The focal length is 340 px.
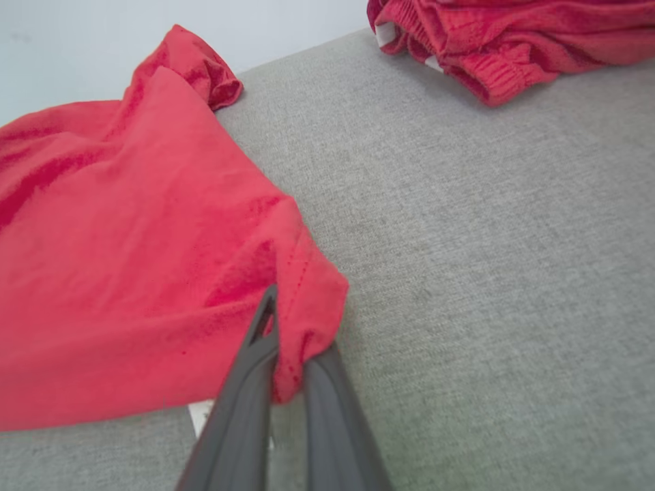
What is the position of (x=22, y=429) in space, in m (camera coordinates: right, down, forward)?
(-0.121, 0.074, 0.116)

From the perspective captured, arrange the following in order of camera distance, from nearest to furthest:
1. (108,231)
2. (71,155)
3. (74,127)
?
(108,231) < (71,155) < (74,127)

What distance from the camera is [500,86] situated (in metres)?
0.16

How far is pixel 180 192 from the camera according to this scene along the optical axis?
146 millimetres

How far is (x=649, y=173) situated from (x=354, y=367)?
0.466 feet

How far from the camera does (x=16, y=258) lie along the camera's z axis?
16.3cm

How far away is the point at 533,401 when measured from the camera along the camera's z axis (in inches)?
3.94

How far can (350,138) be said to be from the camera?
0.613 ft

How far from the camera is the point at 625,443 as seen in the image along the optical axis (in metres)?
0.09

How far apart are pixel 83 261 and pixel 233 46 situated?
0.43 meters

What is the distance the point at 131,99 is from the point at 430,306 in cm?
27.3

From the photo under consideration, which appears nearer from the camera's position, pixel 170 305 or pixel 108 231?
pixel 170 305

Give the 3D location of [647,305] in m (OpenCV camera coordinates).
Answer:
(0.101, 0.019, 0.112)

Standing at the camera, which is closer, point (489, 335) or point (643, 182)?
point (489, 335)

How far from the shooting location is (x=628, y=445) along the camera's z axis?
90 millimetres

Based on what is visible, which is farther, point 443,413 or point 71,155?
point 71,155

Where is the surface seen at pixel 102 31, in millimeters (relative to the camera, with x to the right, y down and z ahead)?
(-305, -293, 412)

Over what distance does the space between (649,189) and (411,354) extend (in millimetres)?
116

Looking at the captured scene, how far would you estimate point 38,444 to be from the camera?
11.3 cm

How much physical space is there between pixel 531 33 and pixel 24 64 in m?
0.60

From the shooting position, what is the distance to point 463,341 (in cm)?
11.3

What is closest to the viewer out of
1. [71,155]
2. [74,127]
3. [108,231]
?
[108,231]

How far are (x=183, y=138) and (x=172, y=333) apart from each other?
4.08 inches
